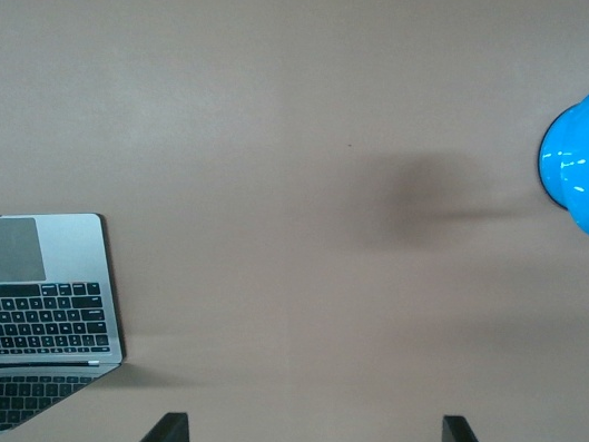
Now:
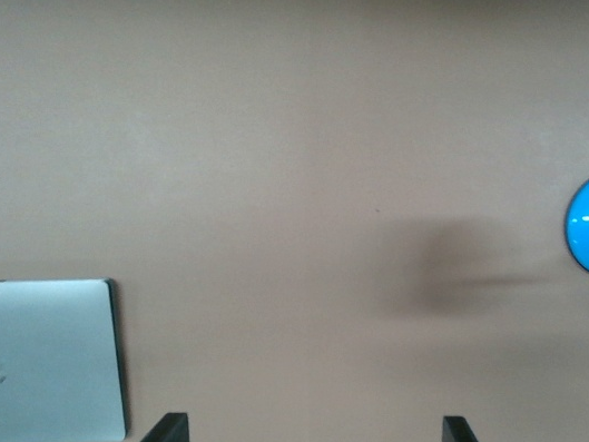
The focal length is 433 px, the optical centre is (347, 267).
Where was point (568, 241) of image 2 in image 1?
[540, 174]
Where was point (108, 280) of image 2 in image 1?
[98, 215]
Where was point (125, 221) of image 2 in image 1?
[109, 158]
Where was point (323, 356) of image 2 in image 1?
[301, 288]
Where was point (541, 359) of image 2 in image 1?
[512, 291]
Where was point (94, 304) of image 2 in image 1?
[85, 238]
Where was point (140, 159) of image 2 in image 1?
[120, 97]
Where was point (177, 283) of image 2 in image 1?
[161, 218]
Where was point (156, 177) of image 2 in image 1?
[136, 115]
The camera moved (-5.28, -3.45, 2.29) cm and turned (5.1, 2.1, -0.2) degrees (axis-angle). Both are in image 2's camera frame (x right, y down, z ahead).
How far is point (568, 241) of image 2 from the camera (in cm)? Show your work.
In image 1: (540, 174)
Lens distortion: small
With the camera's turn undone = (540, 174) rotated by (-5.1, -2.1, 0.2) degrees = (519, 215)
Shift in x = 519 − 568 = -49 px
Pixels from centre = 519 − 347 = 172 px
Depth = (focal length × move right − pixels from centre × move ahead) / shift = (433 × (-5.28) − 172 × 2.29) / (-49) = (-2286.24 − 393.88) / (-49) = -2680.12 / (-49) = 54.7 cm
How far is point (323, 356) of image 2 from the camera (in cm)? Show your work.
In image 1: (301, 288)
Lens distortion: small
With the camera's turn undone = (301, 288) rotated by (-5.1, -2.1, 0.2) degrees = (284, 327)
Shift in x = 284 − 323 = -39 px
Pixels from centre = 284 − 347 = -63 px
Depth = (focal length × move right − pixels from centre × move ahead) / shift = (433 × (-5.28) − (-63) × 2.29) / (-39) = (-2286.24 − (-144.27)) / (-39) = -2141.97 / (-39) = 54.9 cm
